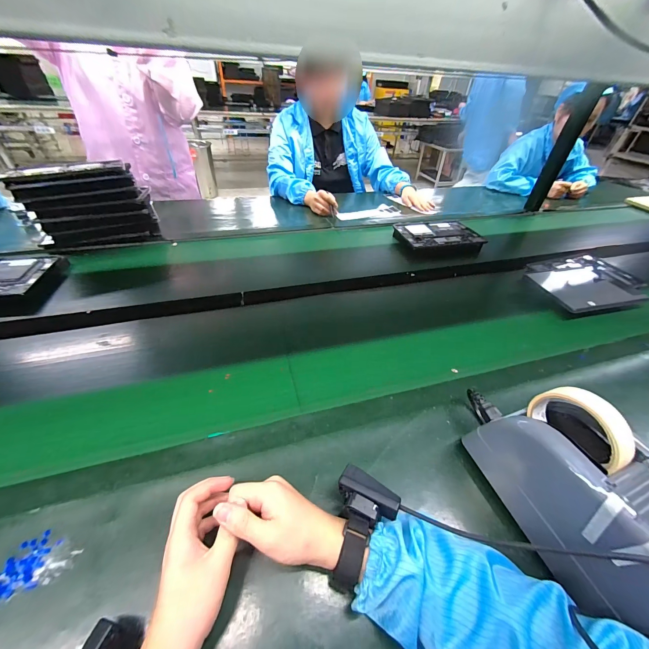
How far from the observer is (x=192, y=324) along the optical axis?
0.655 metres

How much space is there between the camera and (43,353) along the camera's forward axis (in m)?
0.530

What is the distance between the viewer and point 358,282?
0.718m

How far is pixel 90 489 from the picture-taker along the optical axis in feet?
1.145

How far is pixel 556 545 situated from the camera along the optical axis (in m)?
0.307

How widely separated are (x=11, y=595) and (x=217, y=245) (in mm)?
787

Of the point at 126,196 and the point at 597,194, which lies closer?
the point at 126,196

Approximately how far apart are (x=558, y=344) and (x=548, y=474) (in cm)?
40.6

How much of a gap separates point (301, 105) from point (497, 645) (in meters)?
1.541

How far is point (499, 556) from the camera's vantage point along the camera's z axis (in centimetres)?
29.1

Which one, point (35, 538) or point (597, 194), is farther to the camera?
point (597, 194)

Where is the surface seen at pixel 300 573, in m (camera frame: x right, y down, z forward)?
(-0.027, 0.280, 0.320)

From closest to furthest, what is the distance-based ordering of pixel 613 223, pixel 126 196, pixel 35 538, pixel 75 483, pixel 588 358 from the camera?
pixel 35 538
pixel 75 483
pixel 588 358
pixel 126 196
pixel 613 223

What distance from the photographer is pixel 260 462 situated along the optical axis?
387 millimetres

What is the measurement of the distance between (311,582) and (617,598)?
0.290 meters

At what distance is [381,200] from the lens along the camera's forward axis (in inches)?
55.52

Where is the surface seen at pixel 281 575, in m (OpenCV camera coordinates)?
(-0.048, 0.278, 0.316)

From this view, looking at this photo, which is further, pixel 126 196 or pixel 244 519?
pixel 126 196

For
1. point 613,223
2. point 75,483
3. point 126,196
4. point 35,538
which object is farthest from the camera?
point 613,223

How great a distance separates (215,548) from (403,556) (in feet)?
0.569

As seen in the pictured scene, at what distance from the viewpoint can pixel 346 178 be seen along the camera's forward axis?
4.507 feet

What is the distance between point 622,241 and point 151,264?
1.830m

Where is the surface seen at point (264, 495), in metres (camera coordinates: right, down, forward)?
(-0.061, 0.173, 0.287)
